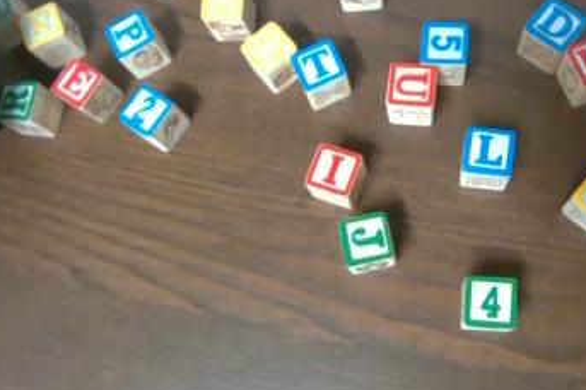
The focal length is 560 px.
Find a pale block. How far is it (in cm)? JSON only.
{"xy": [29, 108], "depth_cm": 38.6}
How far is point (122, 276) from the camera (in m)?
0.385
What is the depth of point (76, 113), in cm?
41.6
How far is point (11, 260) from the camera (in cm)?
39.8
